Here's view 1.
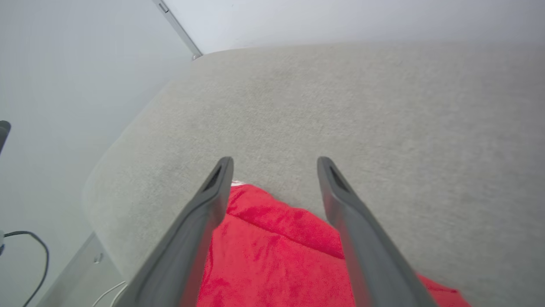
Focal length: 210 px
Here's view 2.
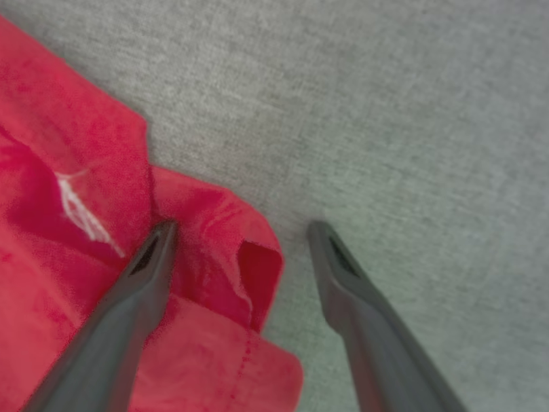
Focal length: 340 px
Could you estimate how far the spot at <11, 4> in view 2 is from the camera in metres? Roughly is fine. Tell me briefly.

0.09 meters, roughly.

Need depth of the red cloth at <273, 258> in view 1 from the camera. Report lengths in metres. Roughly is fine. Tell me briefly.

The red cloth at <273, 258> in view 1 sits about 0.18 meters away.

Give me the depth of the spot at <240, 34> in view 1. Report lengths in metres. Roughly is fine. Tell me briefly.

I'd estimate 0.73 meters.

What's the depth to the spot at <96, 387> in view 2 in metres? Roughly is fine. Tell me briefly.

Somewhere near 0.06 meters.

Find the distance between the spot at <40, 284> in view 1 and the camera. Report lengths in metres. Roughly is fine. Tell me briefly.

0.68 meters.

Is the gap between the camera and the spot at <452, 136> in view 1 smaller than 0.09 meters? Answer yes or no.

no

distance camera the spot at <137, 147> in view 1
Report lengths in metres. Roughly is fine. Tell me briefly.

That's 0.43 meters.

